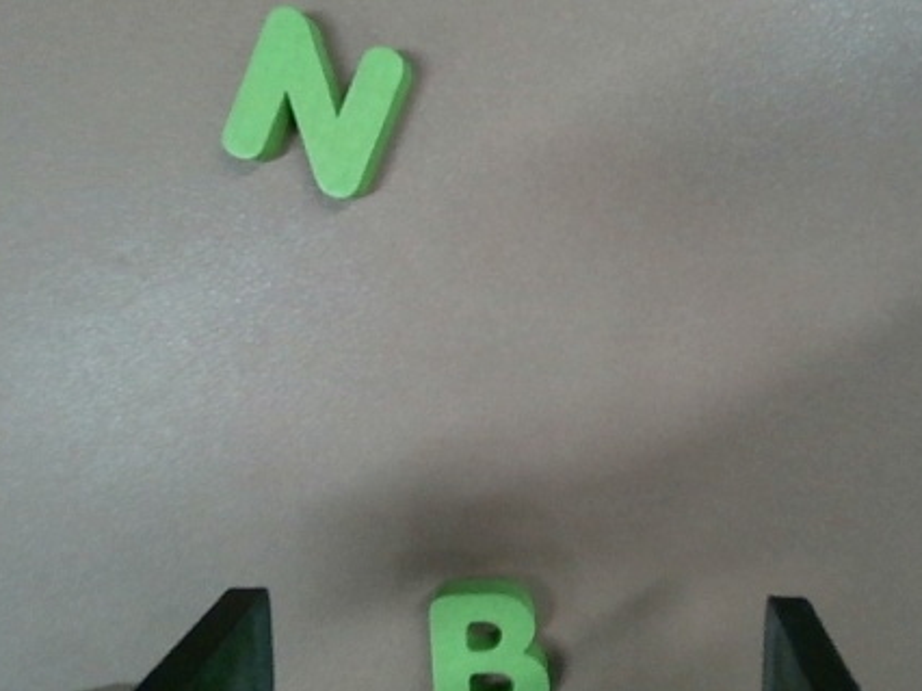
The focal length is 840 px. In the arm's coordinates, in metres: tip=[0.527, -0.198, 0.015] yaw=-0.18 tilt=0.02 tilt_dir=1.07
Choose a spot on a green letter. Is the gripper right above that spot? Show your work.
Green letter: pixel (490, 672)
Going straight down, the gripper lands at: (522, 609)
Error right in the image ≈ -0.008 m
Error up in the image ≈ -0.015 m
Image right, in the arm's axes = (cos(yaw), sin(yaw)) = (cos(-0.18), sin(-0.18)) = (0.984, -0.179)
Image up, in the arm's axes = (-sin(yaw), cos(yaw)) = (0.179, 0.984)
Move = error right · image right + error up · image up = -0.008 · (0.984, -0.179) + (-0.015) · (0.179, 0.984) = (-0.011, -0.013) m
Target = tip + move = (0.527, -0.198) + (-0.011, -0.013) = (0.516, -0.211) m
Length of the move = √((-0.011)² + (-0.013)²) = 0.017 m
Lined up (within 0.02 m)? 0.017 < 0.02, so yes
